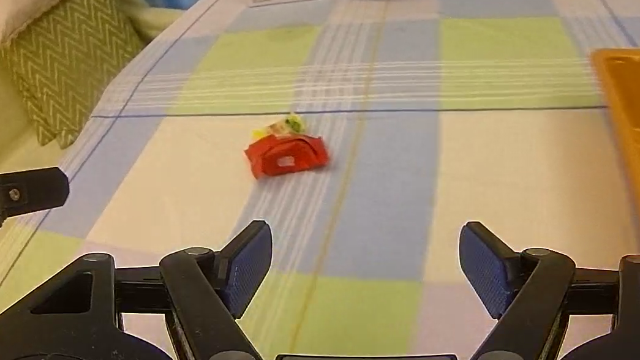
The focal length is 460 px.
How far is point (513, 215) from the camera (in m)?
0.310
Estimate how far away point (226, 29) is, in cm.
62.8
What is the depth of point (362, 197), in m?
0.347
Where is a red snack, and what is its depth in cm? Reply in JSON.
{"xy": [273, 154], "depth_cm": 36.8}
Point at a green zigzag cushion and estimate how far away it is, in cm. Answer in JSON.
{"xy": [68, 54], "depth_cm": 104.5}
